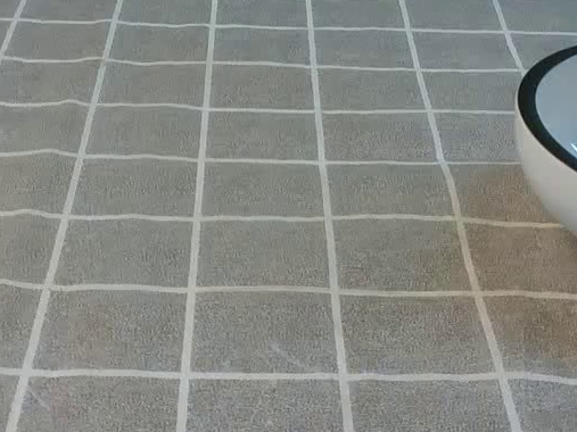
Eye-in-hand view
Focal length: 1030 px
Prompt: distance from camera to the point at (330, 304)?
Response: Its depth is about 13.3 in.

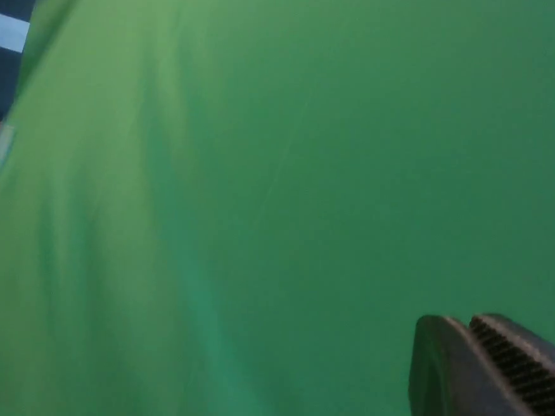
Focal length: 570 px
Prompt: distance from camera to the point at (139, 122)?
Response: Its depth is about 26.4 in.

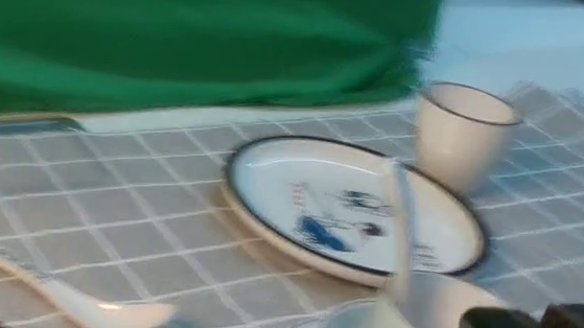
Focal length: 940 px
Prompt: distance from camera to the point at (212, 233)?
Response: Its depth is about 25.1 in.

